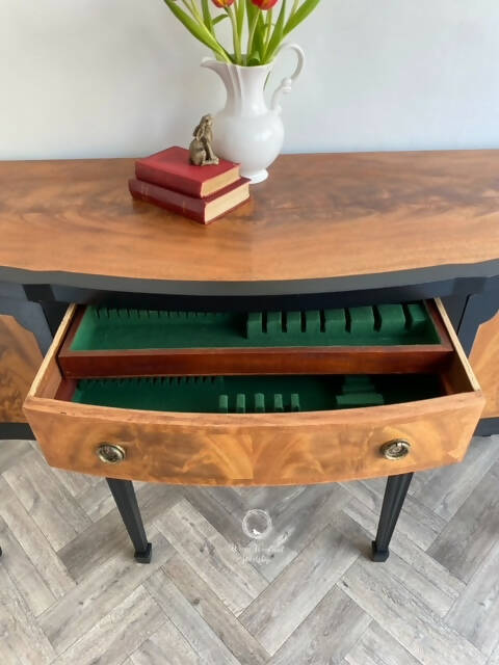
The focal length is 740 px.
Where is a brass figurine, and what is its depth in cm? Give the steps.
Position in the image: (203, 143)
Edges: (202, 165), (205, 115)
Apparent size = √((205 − 202)² + (165 − 115)²) = 50 px
Actual size ≈ 9.0 cm
Depth = focal length × actual size / apparent size = 740 × 9.0 / 50 = 133.2 cm
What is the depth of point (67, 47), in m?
1.478
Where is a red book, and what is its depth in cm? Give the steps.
Position in the image: (192, 203)
Edges: (132, 195), (248, 197)
Apparent size = √((248 − 132)² + (197 − 195)²) = 116 px
Actual size ≈ 21.4 cm
Depth = focal length × actual size / apparent size = 740 × 21.4 / 116 = 136.5 cm
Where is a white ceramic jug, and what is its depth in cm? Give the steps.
Position in the image: (251, 115)
Edges: (245, 177), (283, 44)
Apparent size = √((283 − 245)² + (177 − 44)²) = 138 px
Actual size ≈ 25.5 cm
Depth = focal length × actual size / apparent size = 740 × 25.5 / 138 = 136.7 cm
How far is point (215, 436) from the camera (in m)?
1.121
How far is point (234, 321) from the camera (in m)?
1.347
